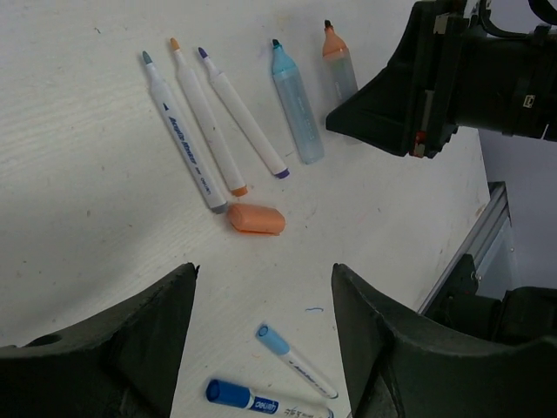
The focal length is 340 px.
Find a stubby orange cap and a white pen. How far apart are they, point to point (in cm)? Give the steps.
Stubby orange cap: pixel (254, 219), depth ≈ 24.4 cm
White pen: pixel (165, 100), depth ≈ 20.9 cm
Gap across the image ≈ 9.1 cm
Depth gap = 24.4 - 20.9 = 3.5 cm
Total distance = √(gap across the image² + depth gap²) = √(9.1² + 3.5²) = 9.7 cm
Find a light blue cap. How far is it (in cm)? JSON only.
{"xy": [267, 335], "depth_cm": 27.2}
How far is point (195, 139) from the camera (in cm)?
22.5
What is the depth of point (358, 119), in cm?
27.1
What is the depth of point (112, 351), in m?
0.07
